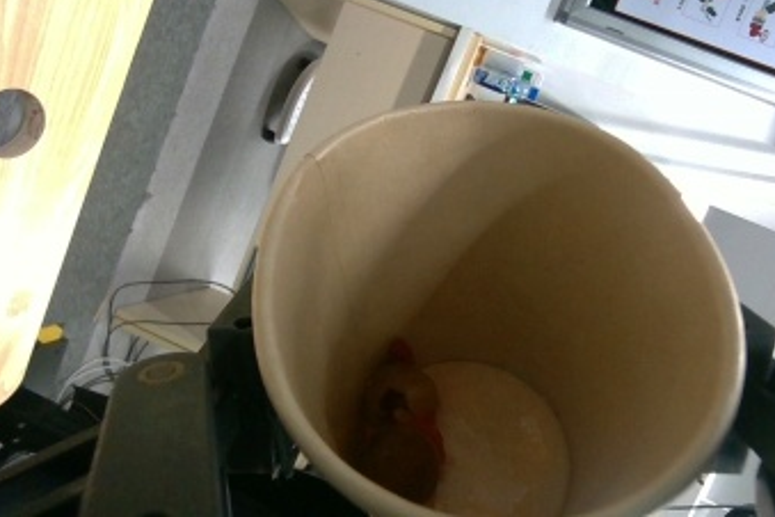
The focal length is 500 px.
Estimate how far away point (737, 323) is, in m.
0.07
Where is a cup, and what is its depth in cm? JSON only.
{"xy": [536, 266], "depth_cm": 12.3}
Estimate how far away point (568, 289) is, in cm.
11.7
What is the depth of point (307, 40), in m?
1.92
